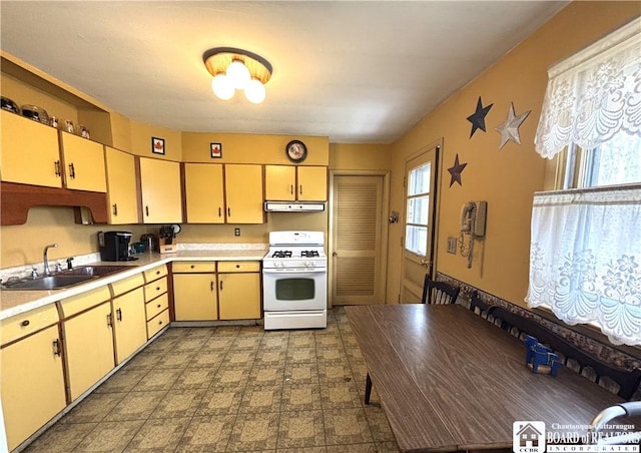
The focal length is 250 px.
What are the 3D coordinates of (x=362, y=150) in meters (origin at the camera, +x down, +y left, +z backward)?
(-1.11, -0.61, -3.61)

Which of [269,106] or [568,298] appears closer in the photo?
[568,298]

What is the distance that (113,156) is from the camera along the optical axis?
2.47m

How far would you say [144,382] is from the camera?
210 cm

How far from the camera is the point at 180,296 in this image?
2998 mm

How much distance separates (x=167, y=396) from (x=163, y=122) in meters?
2.76

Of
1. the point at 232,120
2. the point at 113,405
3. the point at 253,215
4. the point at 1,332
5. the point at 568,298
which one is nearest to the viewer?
the point at 568,298

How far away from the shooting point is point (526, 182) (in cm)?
137

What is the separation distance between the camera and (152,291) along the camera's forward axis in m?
2.64

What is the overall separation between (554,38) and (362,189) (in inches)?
101

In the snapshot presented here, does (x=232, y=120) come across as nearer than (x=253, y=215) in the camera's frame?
Yes

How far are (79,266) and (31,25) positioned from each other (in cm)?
195

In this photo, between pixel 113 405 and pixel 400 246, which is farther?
pixel 400 246

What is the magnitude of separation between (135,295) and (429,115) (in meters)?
3.38

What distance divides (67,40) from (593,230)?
282 centimetres

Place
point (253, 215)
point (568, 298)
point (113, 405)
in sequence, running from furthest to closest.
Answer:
point (253, 215) > point (113, 405) > point (568, 298)

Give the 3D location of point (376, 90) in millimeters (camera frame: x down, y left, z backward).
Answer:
(-1115, -457, -2023)

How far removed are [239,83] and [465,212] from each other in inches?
69.7

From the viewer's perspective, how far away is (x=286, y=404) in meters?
1.87

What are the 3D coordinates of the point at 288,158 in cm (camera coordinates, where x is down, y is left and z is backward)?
(-90, 42, -329)

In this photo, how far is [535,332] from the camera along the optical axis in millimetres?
1235

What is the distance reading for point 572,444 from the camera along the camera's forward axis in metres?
0.73

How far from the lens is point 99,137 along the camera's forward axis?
97.5 inches
